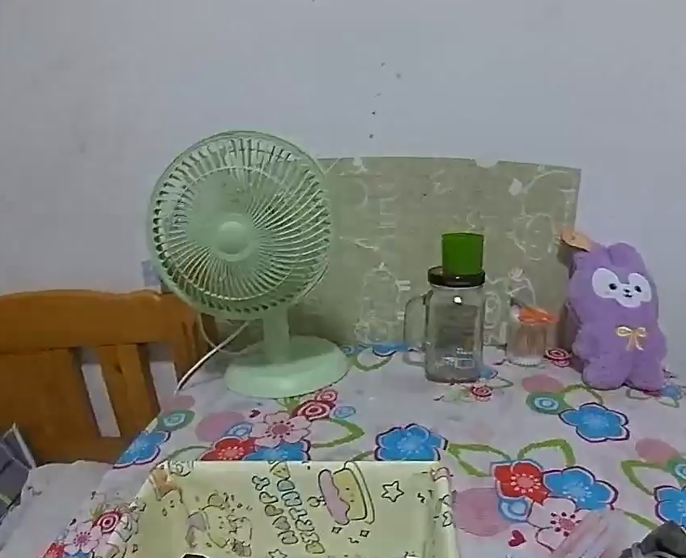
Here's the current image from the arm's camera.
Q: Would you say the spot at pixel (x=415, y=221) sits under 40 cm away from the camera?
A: No.
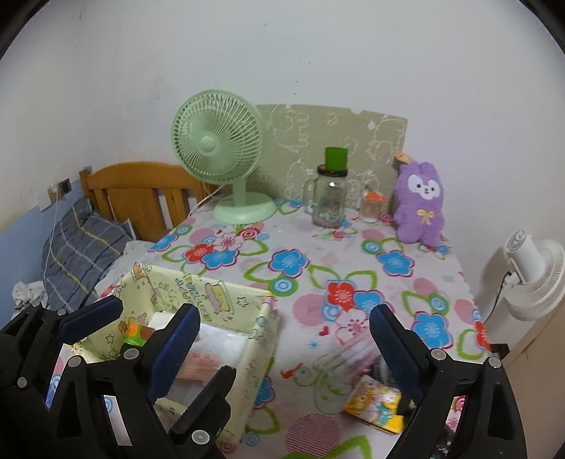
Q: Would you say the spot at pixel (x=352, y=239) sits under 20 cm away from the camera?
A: No.
